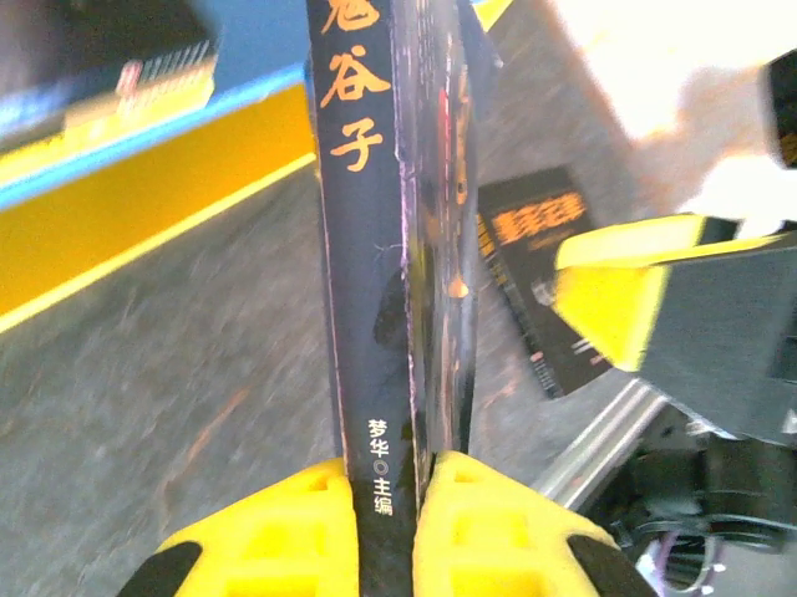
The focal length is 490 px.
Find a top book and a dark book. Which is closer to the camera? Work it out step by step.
Top book: pixel (70, 52), depth: about 16.1 cm
Dark book: pixel (529, 212), depth: about 48.4 cm
Compare the depths: 16.1 < 48.4
Answer: top book
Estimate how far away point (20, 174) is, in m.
0.173
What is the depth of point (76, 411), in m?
0.287
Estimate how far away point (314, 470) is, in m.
0.084
